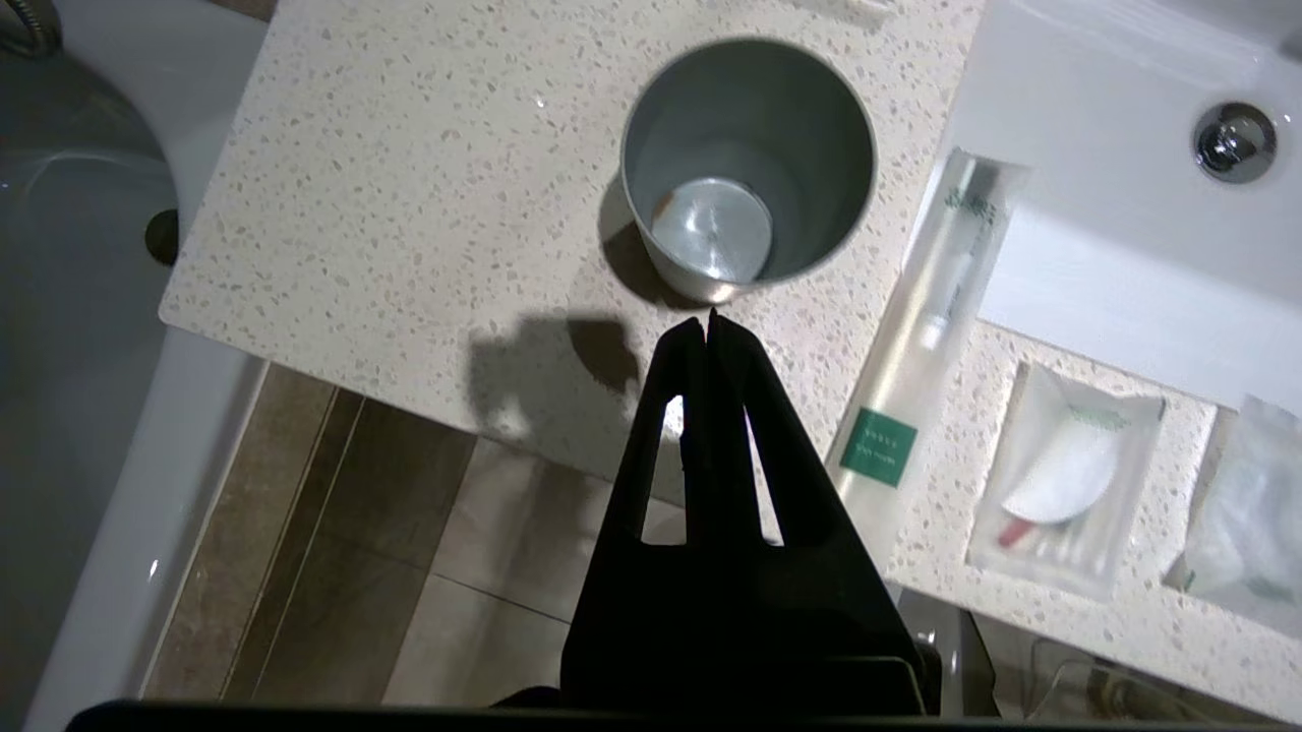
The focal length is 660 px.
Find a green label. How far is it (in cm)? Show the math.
Location: (879, 447)
Endpoints: (868, 476), (889, 417)
Span in pixels = √((889 − 868)² + (476 − 417)²) = 63 px
Actual span ≈ 2.8 cm
Depth = focal length × actual span ÷ span in pixels = 660 × 2.8 ÷ 63 = 29.3 cm
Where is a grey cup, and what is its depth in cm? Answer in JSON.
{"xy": [748, 169], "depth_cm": 28.9}
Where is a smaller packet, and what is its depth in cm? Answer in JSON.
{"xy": [1246, 520], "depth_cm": 29.9}
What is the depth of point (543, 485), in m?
1.199
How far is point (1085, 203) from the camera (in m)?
0.454
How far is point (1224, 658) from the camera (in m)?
0.305
